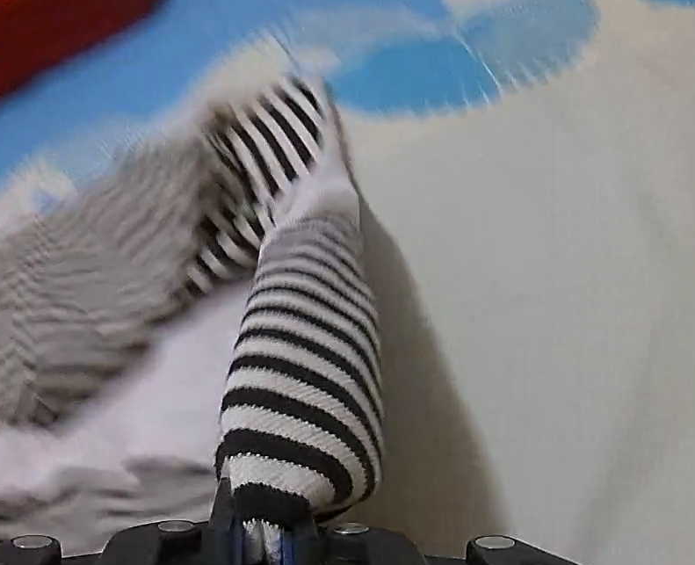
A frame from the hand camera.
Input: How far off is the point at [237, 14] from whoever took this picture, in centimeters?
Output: 79.6 cm
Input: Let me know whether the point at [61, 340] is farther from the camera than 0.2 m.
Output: Yes
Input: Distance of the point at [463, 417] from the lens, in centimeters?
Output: 30.4 cm
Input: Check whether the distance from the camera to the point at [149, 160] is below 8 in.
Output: No
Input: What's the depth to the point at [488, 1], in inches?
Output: 22.9 in
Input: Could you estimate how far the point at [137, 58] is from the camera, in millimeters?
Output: 835 mm
